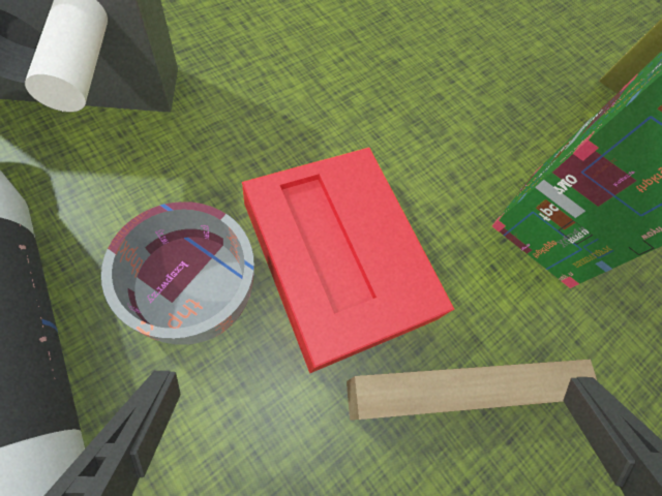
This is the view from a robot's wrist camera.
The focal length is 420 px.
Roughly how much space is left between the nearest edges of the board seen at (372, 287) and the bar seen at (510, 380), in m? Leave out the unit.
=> 0.008
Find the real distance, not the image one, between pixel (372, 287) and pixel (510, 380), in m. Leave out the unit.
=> 0.058
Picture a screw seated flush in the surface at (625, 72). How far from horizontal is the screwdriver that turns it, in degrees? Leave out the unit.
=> 24
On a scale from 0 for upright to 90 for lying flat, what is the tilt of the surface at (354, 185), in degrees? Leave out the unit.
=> 90
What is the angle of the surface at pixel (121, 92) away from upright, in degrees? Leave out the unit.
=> 0
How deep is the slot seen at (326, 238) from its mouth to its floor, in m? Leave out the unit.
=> 0.004
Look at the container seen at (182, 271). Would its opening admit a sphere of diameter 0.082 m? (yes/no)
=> No
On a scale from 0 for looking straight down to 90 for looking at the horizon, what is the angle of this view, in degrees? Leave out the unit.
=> 25
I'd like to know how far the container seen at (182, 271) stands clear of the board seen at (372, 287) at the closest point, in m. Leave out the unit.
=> 0.006
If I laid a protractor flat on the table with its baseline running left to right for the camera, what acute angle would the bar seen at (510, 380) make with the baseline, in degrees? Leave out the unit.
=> 5
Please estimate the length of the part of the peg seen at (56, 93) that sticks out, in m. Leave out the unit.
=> 0.037
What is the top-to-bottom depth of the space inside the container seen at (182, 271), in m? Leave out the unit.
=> 0.020
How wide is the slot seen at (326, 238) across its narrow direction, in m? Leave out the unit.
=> 0.017
